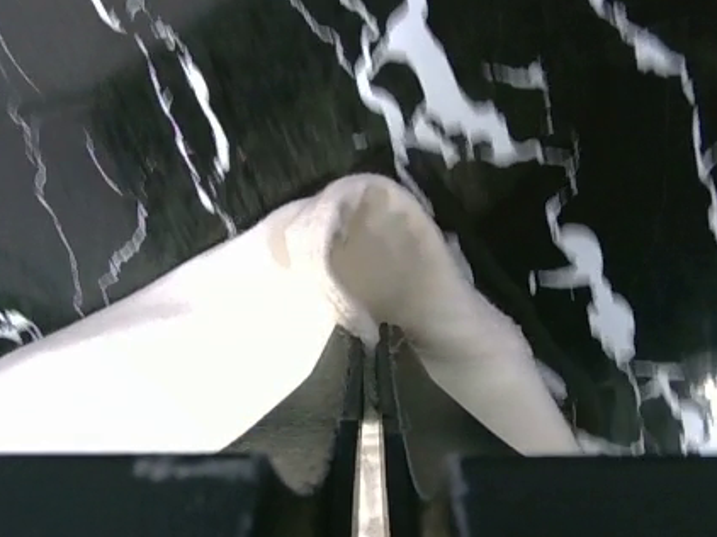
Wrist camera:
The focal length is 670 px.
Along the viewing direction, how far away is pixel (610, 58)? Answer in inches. Looks like 4.5 inches.
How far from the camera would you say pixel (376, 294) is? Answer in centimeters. Looks like 14.7 centimeters.
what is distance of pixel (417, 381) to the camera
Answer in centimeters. 10.8 centimeters from the camera.
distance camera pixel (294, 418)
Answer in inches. Estimated at 3.6 inches.
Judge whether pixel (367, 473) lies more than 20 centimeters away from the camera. Nope.
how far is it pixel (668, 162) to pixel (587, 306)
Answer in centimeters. I get 3.3 centimeters.
